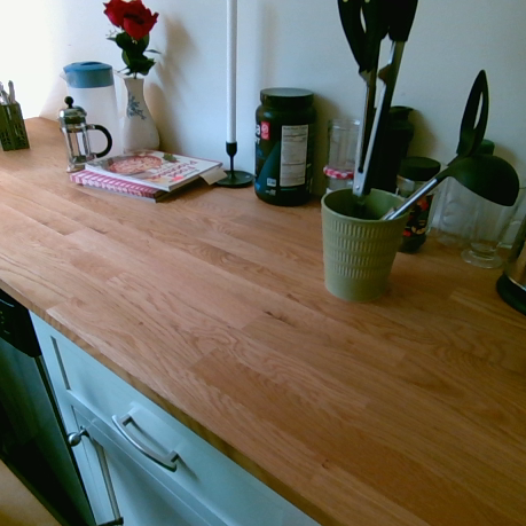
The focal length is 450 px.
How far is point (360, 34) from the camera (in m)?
0.537
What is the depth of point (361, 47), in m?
0.549
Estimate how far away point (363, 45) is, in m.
0.541
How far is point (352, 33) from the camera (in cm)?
53.9
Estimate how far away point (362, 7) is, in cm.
50.6
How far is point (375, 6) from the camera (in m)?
0.497
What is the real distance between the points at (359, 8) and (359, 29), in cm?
2.5
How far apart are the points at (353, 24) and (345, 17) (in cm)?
1.2
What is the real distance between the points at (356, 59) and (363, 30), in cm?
3.9
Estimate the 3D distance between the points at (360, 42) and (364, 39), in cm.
0.9
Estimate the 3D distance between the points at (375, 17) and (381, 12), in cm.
1.4
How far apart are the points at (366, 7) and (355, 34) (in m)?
0.036
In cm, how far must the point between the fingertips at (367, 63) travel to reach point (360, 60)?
1.5
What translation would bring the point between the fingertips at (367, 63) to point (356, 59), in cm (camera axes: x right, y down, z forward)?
-1.5, -0.2, -0.9
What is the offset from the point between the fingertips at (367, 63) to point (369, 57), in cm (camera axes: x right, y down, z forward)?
-0.2, 0.3, -2.1
